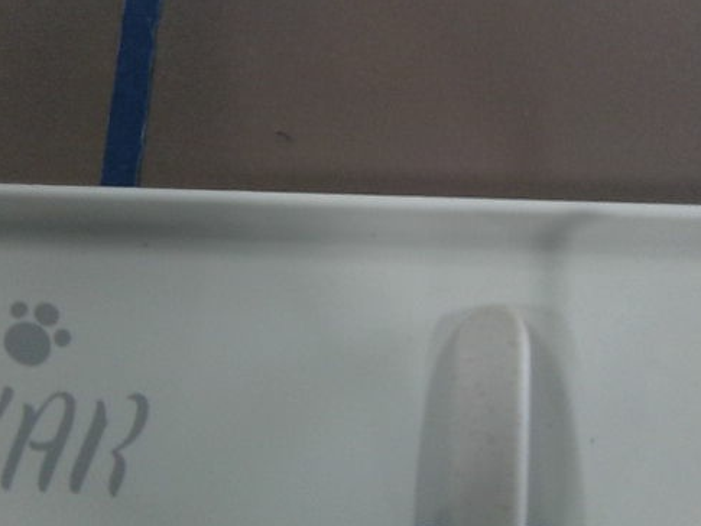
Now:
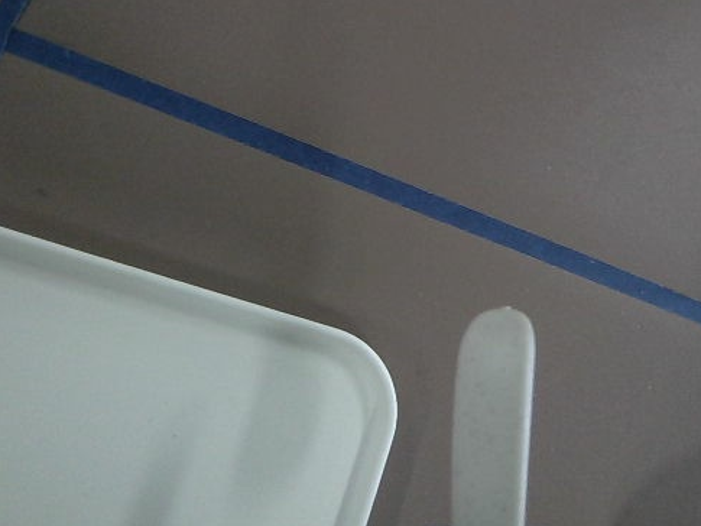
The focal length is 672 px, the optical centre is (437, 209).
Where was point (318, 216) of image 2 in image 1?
[683, 51]
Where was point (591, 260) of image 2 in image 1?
out of view
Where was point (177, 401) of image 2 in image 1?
[574, 386]
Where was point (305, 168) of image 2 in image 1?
out of view
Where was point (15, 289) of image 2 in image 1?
[295, 283]
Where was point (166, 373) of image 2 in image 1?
[545, 348]
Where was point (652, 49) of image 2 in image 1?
out of view
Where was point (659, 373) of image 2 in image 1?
out of view
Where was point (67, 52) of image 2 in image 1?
out of view
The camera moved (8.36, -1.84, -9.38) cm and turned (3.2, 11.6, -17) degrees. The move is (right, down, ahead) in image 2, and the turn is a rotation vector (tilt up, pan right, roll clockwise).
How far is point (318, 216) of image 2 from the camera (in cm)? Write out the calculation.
Same point in image 1: (683, 51)
Lens distortion: small
Without the rotation = (683, 51) rotated by (-3.2, -11.6, 17) degrees = (565, 152)
Parallax in x = 565 − 318 = 247 px
Pixels from centre = 565 − 437 = 128 px
Depth = (focal length × move right − pixels from centre × move ahead) / parallax = (672 × 8.36 − 128 × (-9.38)) / 247 = (5617.92 − (-1200.64)) / 247 = 6818.56 / 247 = 27.6 cm
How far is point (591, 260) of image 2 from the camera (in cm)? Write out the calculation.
Same point in image 1: out of view, so can't triangulate
Depth by eye ≈ 30.1 cm
